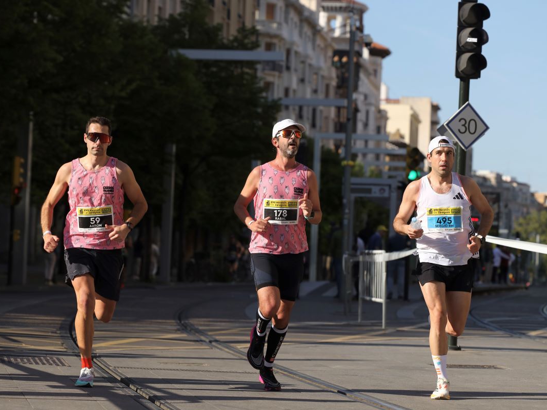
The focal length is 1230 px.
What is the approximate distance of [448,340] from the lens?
13688 mm

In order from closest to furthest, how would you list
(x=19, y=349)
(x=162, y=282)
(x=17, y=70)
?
(x=19, y=349) < (x=17, y=70) < (x=162, y=282)

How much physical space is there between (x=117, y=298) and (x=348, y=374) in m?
2.51

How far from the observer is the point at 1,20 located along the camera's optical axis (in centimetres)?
2560

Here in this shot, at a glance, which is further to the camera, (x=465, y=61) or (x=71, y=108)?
(x=71, y=108)

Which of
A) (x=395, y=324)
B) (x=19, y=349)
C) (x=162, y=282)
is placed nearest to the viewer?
(x=19, y=349)

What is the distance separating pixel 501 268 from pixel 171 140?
1913cm

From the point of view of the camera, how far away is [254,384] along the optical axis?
9.32 metres

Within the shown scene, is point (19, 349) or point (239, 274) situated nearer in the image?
point (19, 349)

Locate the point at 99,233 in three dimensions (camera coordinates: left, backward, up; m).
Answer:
(1.22, -8.62, -0.20)

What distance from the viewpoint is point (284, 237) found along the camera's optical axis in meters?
8.88

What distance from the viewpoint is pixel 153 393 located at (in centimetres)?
838

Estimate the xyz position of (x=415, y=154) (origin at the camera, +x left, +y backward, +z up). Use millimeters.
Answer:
(-2886, -24977, 1037)

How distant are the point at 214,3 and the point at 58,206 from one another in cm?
3300

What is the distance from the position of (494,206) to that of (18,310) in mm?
45512

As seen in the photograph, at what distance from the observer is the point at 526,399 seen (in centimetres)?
893

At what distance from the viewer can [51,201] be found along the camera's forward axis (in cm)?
877

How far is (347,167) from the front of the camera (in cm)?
3230

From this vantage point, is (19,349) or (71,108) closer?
(19,349)

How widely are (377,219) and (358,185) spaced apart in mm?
5590

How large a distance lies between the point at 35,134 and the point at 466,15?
897 inches

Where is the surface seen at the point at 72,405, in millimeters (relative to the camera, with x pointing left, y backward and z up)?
(1261, -7697, -1256)

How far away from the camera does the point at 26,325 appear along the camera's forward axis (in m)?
15.2
